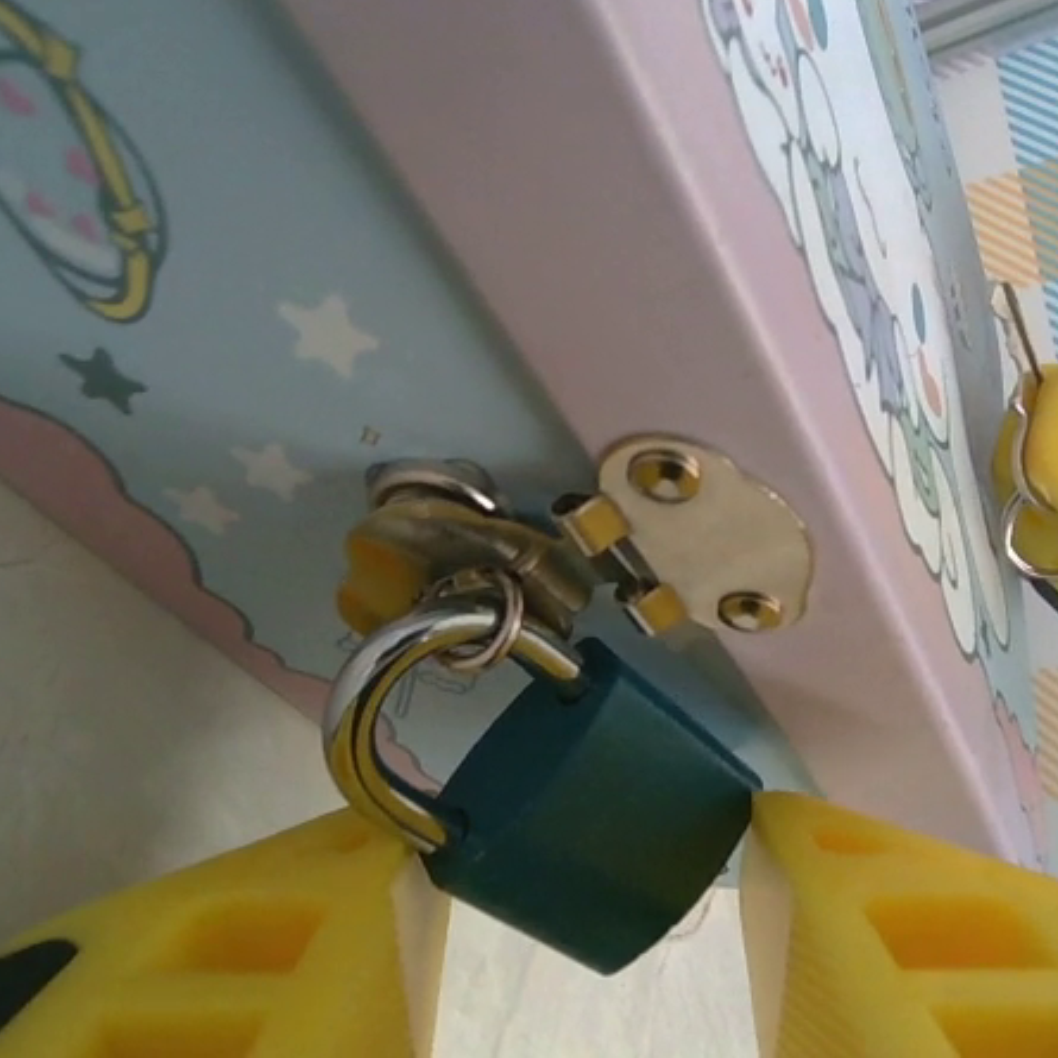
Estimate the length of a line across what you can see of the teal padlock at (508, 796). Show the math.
Actual size ≈ 2.3 cm
Opposite edges: (436, 884), (622, 661)
Size in the image = √((622 − 436)² + (884 − 661)²) = 290 px
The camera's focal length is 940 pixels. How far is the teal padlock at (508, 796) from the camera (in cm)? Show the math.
Distance = focal length × actual size ÷ size in the image = 940 × 2.3 ÷ 290 = 7.5 cm
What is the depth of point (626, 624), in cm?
7.9
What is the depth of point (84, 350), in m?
0.07
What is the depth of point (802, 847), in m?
0.08
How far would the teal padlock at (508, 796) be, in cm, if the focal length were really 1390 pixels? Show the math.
Distance = focal length × actual size ÷ size in the image = 1390 × 2.3 ÷ 290 = 11.0 cm
